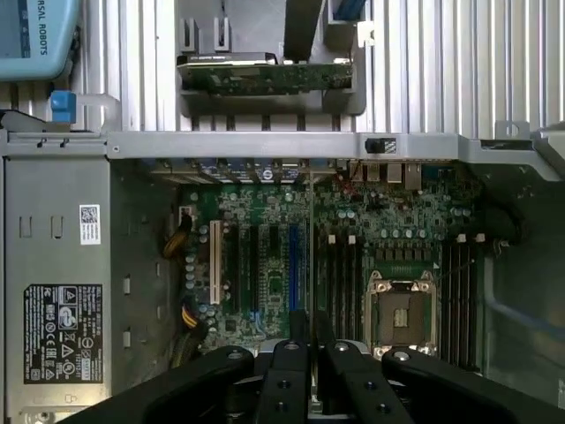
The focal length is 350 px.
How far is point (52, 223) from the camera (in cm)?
22.0
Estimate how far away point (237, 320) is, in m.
0.371
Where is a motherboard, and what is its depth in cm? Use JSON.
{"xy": [350, 247], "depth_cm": 36.8}
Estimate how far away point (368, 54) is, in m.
0.392
